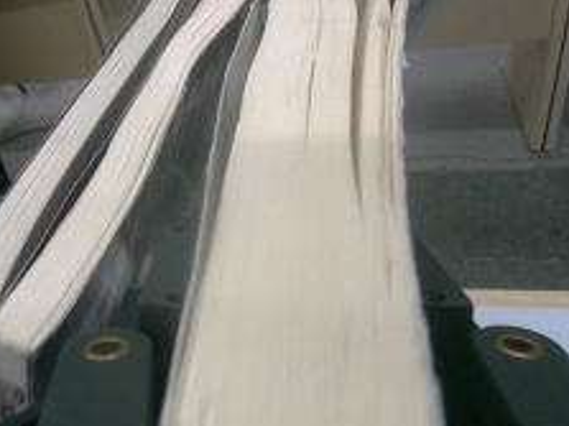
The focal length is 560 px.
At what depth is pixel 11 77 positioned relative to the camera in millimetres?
1622

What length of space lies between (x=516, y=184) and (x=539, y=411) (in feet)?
5.08

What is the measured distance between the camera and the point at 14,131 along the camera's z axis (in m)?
2.13

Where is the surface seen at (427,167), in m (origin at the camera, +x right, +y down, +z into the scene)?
(0.396, -0.128, 1.606)

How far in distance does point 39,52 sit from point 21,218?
168.6 centimetres

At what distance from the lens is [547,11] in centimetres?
137.2

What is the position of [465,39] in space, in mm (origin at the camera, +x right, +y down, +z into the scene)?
(444, -430, 1427)

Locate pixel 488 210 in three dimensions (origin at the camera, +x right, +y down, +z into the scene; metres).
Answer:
(0.504, -0.006, 1.436)

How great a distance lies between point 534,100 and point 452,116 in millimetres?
281

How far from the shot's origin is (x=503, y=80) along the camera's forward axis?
193.1 cm

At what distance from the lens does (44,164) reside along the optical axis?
0.09 meters

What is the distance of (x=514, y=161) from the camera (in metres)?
1.58

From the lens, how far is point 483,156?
5.303 ft

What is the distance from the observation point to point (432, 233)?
1.39 meters

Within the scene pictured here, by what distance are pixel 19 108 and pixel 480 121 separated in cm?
181.7

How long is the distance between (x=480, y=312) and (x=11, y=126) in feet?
7.25

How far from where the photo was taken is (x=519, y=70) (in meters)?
1.74
